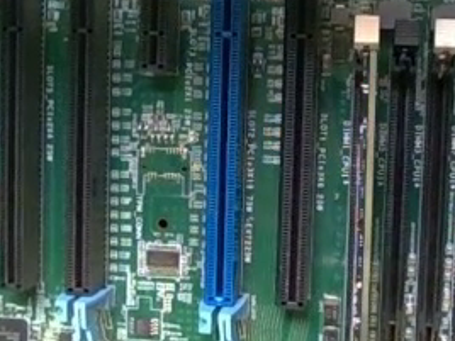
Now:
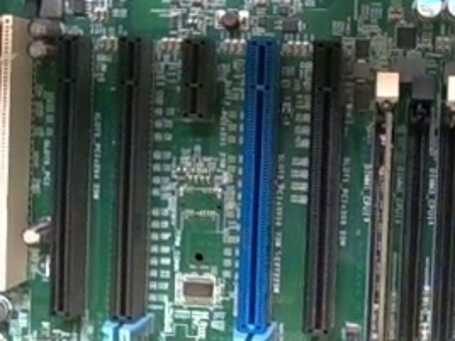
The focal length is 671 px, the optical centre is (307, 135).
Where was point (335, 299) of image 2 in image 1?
[311, 269]
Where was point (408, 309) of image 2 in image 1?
[391, 279]
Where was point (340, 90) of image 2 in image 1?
[316, 38]
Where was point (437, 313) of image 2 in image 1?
[423, 283]
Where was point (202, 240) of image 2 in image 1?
[166, 205]
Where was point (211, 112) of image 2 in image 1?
[174, 64]
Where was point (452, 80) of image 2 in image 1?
[440, 24]
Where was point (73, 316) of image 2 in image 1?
[26, 288]
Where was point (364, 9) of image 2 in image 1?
out of view
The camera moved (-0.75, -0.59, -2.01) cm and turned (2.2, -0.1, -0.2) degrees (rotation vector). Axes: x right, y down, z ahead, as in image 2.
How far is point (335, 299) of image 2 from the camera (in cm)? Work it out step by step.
Match in image 1: (311, 269)
Lens distortion: small
Corrected for the turn = (311, 269) rotated by (-2.2, 0.1, 0.2) degrees = (312, 296)
Parallax in x = 312 - 335 = -23 px
Pixels from centre = 312 - 307 = 5 px
Depth = (focal length * move right - pixels from centre * move ahead) / parallax = (671 * (-0.75) - 5 * (-2.01)) / (-23) = (-503.25 - (-10.05)) / (-23) = -493.2 / (-23) = 21.4 cm
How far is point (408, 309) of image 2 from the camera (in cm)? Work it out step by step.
Match in image 1: (391, 279)
Lens distortion: small
Corrected for the turn = (391, 279) rotated by (-2.2, 0.1, 0.2) degrees = (392, 307)
Parallax in x = 392 - 408 = -16 px
Pixels from centre = 392 - 307 = 85 px
Depth = (focal length * move right - pixels from centre * move ahead) / parallax = (671 * (-0.75) - 85 * (-2.01)) / (-16) = (-503.25 - (-170.85)) / (-16) = -332.4 / (-16) = 20.8 cm
